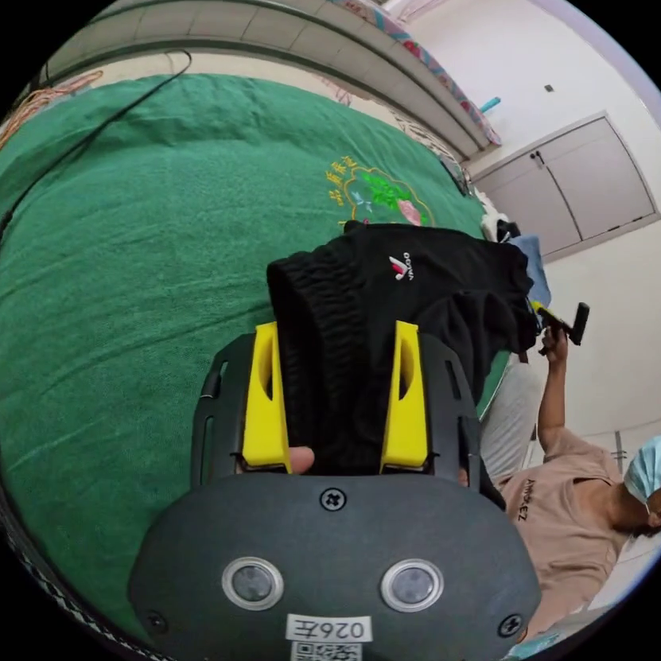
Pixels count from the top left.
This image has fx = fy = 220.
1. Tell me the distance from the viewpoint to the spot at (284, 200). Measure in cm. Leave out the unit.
24.4
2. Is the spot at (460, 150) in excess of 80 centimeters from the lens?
yep
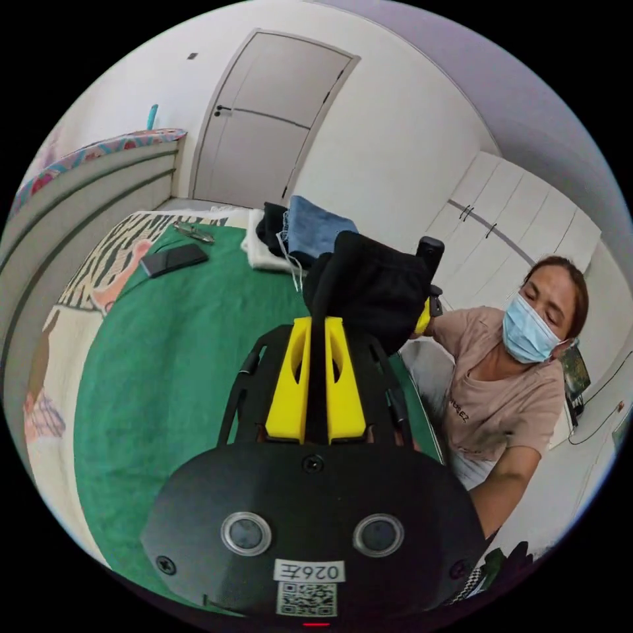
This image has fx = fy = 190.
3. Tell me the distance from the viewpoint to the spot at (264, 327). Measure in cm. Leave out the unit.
40.4
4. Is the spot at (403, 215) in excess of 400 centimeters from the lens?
nope
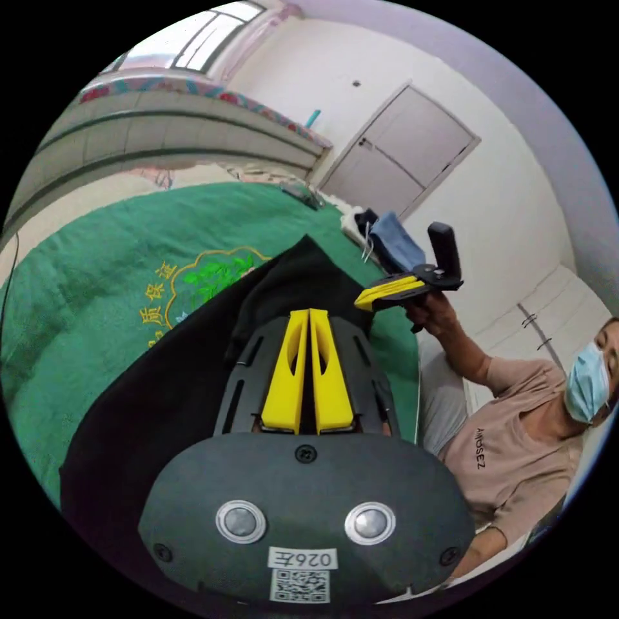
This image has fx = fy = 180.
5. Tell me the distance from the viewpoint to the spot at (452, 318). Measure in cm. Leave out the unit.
29.9
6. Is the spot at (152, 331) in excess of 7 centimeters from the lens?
yep
